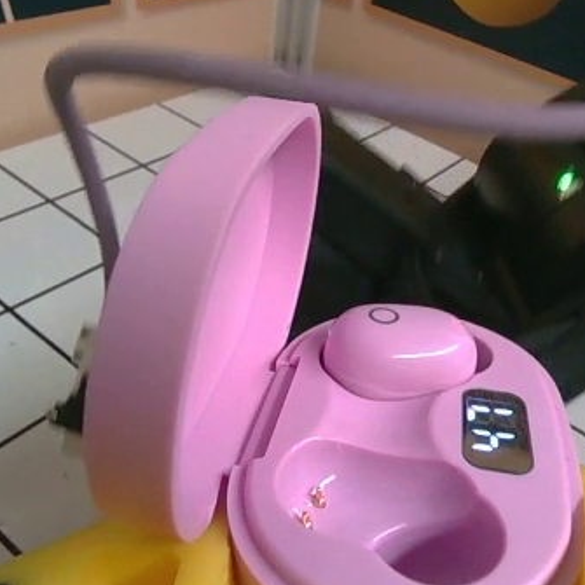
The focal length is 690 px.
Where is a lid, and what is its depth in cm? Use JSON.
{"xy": [206, 278], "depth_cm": 5.5}
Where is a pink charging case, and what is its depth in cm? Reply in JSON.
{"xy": [390, 461], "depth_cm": 8.1}
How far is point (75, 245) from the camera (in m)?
0.558
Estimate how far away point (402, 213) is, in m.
0.186
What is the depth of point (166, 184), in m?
0.061
